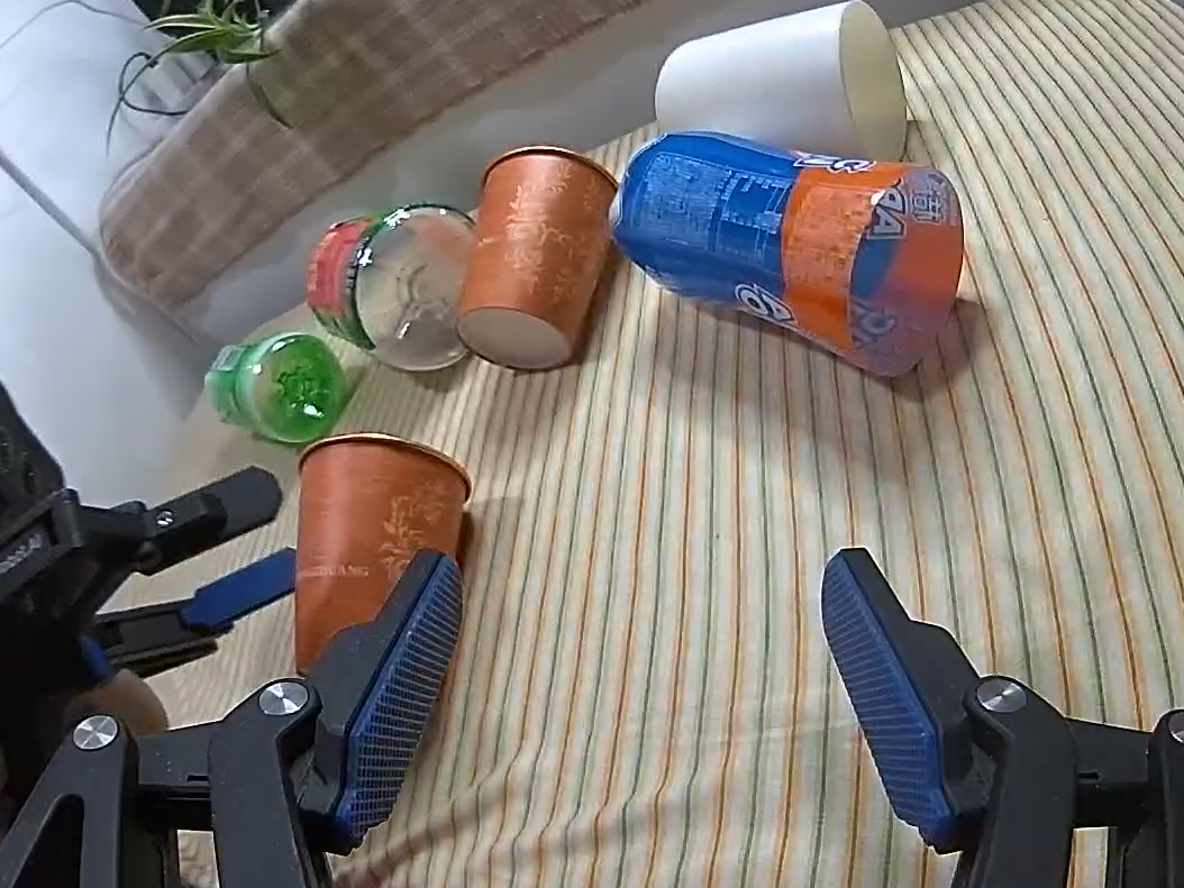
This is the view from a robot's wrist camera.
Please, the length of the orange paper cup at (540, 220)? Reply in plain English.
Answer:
10.0 centimeters or so.
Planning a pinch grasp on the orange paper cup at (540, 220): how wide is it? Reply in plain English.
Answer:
Just about 5.5 centimeters.
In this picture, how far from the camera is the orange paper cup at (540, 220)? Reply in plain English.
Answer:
Close to 28.2 centimeters.
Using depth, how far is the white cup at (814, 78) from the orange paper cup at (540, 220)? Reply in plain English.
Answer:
Looks like 12.5 centimeters.
